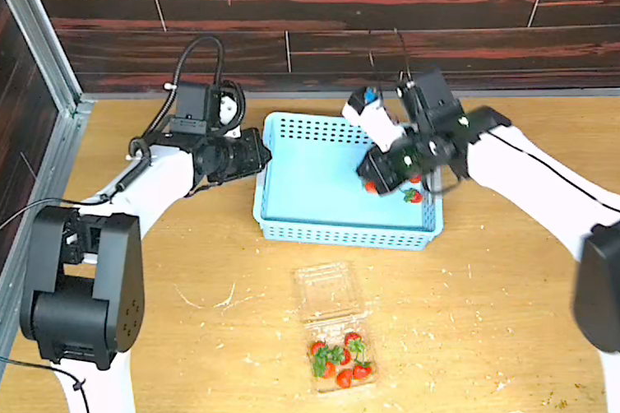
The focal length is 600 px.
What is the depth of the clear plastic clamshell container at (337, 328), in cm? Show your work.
True size ≈ 20.5 cm
Endpoints: (322, 262), (352, 393)
Apparent size = √((352 − 322)² + (393 − 262)²) = 134 px
Depth = focal length × true size ÷ apparent size = 600 × 20.5 ÷ 134 = 91.8 cm
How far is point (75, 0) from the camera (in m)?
1.074
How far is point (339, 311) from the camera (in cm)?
93.4
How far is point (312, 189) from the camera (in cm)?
105.3
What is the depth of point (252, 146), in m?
0.889
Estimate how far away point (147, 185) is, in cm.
62.6
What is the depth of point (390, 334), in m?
0.915
